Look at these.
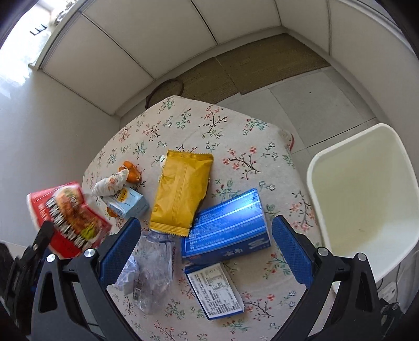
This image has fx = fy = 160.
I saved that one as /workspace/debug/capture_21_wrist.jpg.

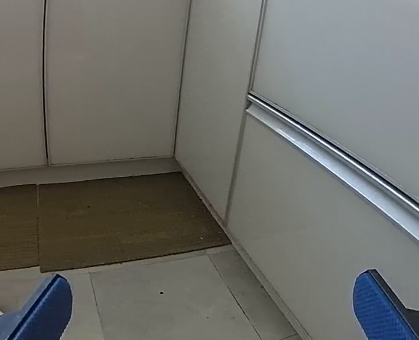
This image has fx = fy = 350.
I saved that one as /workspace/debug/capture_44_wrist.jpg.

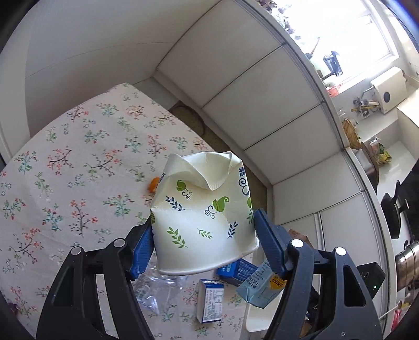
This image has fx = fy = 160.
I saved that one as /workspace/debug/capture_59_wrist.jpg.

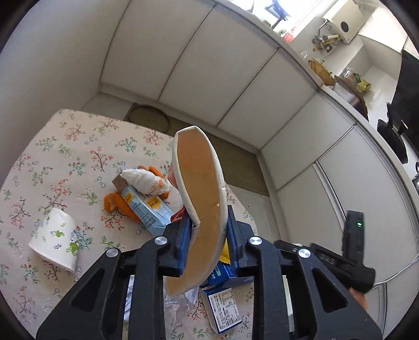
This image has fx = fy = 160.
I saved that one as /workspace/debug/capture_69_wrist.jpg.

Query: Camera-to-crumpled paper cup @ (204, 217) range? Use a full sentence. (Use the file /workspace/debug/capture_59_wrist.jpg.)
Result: The range from the camera to the crumpled paper cup @ (204, 217) is 101mm.
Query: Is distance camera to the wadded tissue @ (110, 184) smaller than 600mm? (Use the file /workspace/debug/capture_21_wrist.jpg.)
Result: yes
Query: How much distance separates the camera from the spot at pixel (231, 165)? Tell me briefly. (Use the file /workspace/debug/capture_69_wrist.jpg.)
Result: The scene depth at the spot at pixel (231, 165) is 998mm.
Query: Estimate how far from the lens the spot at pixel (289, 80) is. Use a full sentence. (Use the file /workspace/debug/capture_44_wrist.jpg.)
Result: The photo places the spot at pixel (289, 80) at a depth of 565mm.
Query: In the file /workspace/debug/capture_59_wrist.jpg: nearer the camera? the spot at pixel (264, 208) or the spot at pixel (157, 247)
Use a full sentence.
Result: Comparing the spot at pixel (264, 208) and the spot at pixel (157, 247), the smaller distance from the camera belongs to the spot at pixel (157, 247).
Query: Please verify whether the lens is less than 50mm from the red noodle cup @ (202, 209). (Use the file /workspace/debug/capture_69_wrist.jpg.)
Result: no
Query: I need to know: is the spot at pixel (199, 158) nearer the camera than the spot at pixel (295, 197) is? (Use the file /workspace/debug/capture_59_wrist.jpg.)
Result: yes
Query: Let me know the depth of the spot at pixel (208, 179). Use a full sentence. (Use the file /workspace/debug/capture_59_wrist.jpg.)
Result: The spot at pixel (208, 179) appears at a camera distance of 111mm.
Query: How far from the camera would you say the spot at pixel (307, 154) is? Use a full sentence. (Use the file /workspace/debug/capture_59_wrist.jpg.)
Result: The distance between the lens and the spot at pixel (307, 154) is 971mm.
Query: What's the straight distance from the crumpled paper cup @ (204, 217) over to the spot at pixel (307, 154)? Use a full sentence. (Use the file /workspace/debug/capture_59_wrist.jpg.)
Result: The spot at pixel (307, 154) lies at a distance from the crumpled paper cup @ (204, 217) of about 1115mm.
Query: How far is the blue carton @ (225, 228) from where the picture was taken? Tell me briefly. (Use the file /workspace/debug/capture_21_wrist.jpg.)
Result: Measured from the camera, the blue carton @ (225, 228) is 173mm away.
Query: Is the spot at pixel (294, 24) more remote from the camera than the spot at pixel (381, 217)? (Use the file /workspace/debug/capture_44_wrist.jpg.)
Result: yes
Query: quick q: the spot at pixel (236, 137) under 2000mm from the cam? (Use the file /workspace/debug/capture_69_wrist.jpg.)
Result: yes
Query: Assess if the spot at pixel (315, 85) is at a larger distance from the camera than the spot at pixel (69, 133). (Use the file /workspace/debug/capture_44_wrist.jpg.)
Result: no
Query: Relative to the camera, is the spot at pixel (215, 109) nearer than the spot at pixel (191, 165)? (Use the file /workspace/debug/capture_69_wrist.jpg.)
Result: no
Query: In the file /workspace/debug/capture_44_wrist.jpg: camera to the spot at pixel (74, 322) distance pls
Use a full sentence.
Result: From where the picture was taken, the spot at pixel (74, 322) is about 617mm away.
